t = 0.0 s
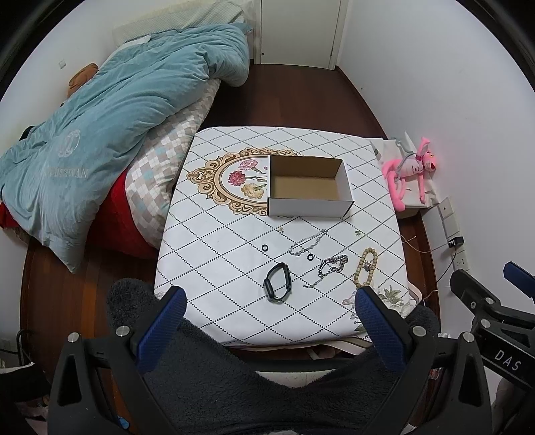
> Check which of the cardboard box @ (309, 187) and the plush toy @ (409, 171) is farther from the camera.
The plush toy
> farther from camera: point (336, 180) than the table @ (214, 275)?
Yes
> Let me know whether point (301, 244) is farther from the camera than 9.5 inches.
Yes
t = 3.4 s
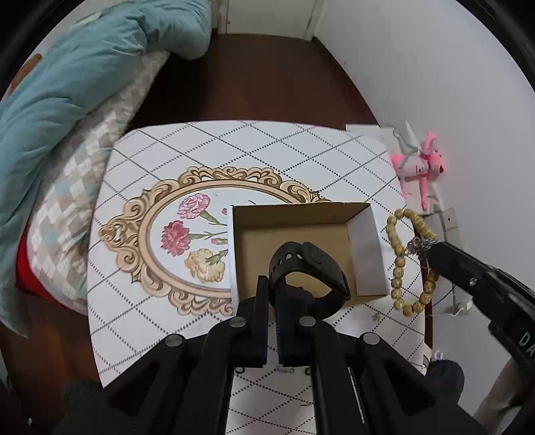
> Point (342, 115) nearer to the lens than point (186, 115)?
No
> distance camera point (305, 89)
Around 41.6 inches
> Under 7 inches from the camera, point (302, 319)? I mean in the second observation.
Yes
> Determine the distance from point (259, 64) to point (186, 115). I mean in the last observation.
Around 28.0 inches
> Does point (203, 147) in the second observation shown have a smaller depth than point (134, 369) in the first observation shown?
No
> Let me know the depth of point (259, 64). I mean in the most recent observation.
Around 43.0 inches
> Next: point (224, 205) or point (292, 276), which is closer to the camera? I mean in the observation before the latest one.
Point (292, 276)
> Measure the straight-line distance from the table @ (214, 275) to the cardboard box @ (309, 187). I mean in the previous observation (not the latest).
Around 11.7 inches
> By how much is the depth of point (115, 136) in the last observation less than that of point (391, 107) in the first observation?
27.6 inches
